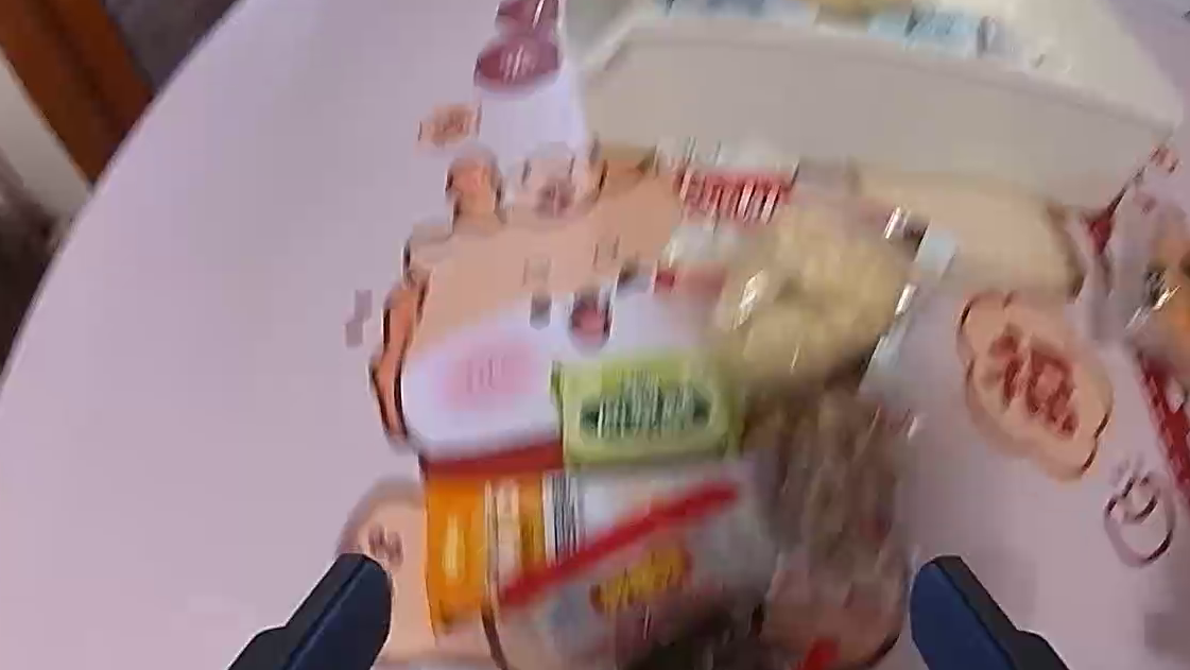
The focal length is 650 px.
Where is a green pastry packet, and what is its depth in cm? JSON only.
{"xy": [625, 411], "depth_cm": 22.5}
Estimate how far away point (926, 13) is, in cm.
33.9
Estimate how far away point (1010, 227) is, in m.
0.276
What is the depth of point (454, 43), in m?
0.372
